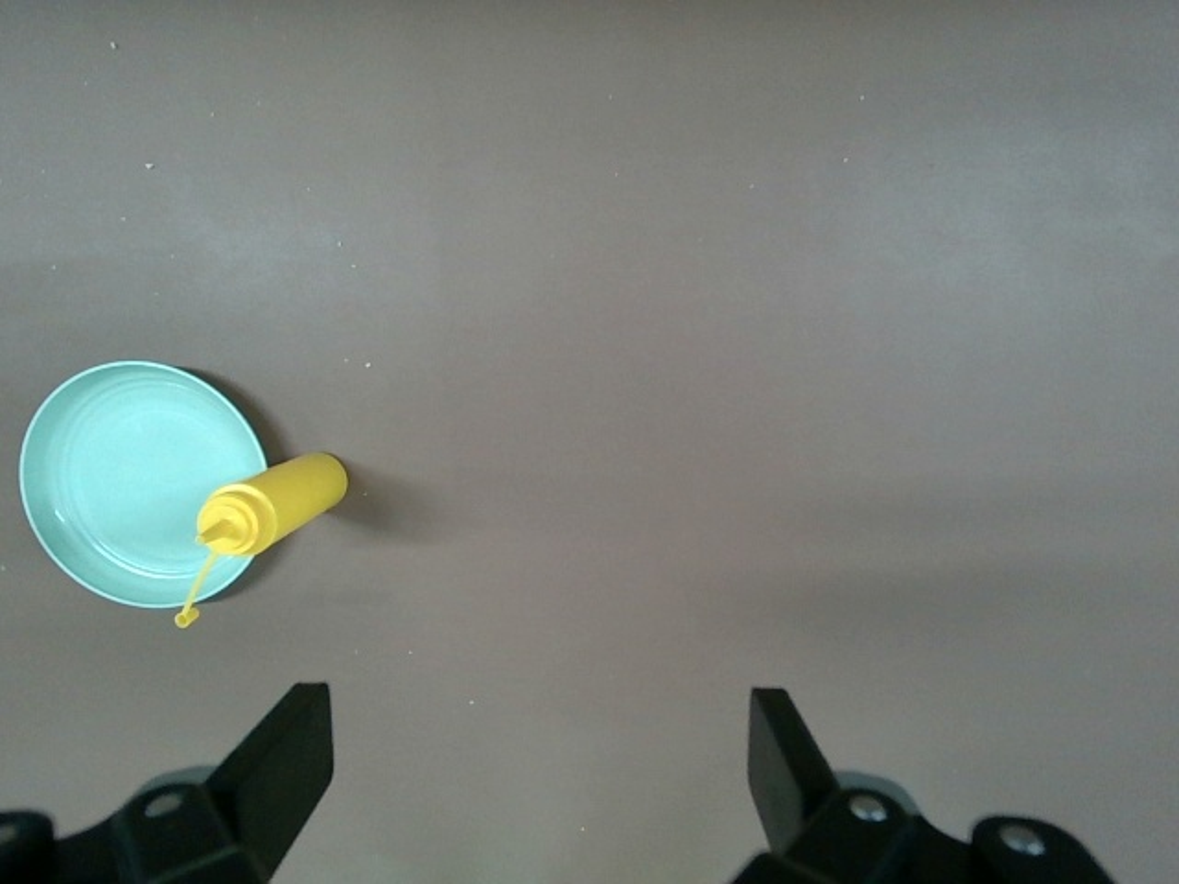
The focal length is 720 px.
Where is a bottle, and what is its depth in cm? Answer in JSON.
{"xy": [255, 511], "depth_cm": 43.4}
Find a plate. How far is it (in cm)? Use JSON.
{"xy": [129, 446], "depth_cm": 57.0}
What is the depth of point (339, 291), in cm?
55.5
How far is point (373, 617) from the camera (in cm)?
59.4
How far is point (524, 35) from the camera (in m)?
0.525
